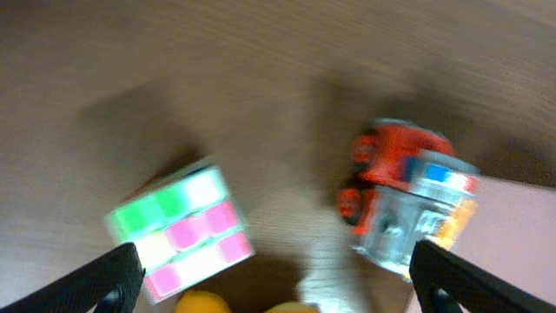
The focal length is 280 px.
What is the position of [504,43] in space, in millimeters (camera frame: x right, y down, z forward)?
(211, -106, 261)

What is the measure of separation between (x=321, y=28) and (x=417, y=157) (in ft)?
0.396

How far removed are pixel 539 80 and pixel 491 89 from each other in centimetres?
6.0

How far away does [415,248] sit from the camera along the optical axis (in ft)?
0.310

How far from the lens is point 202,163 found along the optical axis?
20.5cm

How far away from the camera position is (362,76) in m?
0.229

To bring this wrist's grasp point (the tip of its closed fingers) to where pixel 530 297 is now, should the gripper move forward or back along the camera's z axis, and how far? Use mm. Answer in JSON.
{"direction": "back", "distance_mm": 36}

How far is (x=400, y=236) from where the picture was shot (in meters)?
0.171

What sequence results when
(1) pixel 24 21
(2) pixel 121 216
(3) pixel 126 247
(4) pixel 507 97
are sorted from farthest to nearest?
1. (4) pixel 507 97
2. (1) pixel 24 21
3. (2) pixel 121 216
4. (3) pixel 126 247

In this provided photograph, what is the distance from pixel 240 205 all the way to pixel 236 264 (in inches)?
1.84

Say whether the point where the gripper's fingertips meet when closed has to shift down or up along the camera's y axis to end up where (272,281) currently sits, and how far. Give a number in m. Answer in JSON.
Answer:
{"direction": "down", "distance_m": 0.066}

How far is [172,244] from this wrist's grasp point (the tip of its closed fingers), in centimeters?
8.0

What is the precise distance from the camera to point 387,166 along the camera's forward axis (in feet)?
0.601

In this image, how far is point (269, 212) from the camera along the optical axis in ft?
0.724

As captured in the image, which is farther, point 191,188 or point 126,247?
point 191,188

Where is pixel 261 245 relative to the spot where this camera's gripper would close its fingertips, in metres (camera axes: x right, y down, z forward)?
(-0.013, 0.036, 0.126)

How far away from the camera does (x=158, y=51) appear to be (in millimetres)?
191

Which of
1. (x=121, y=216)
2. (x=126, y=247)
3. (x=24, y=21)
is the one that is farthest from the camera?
(x=24, y=21)

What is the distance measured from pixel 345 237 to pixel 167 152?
15.8cm

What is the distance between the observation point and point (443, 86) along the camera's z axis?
0.249 meters

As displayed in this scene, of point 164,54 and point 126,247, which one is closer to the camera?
point 126,247

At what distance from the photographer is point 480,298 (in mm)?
65

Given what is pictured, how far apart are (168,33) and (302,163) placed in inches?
5.27

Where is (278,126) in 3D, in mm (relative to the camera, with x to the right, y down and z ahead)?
(-1, -24, 216)

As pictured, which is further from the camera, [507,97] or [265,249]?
[507,97]

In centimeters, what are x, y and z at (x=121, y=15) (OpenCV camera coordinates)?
(-10.4, -9.3, 18.4)

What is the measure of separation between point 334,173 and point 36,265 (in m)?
0.219
